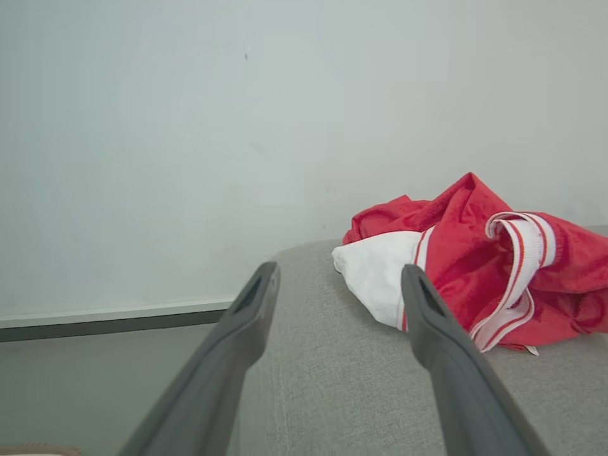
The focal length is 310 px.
Operator: Estimate the distance from the camera to the spot at x=496, y=323. I need it in m. Number only.
Robot: 0.230
Operator: Estimate the distance from the camera to the spot at x=49, y=71. I need it in m. Number only.
Robot: 0.558
Operator: Estimate the distance from the camera to the spot at x=11, y=49. I need it in m. Number only.
Robot: 0.538
Operator: Estimate the distance from the camera to the spot at x=501, y=360. I need it in m. Number only.
Robot: 0.234
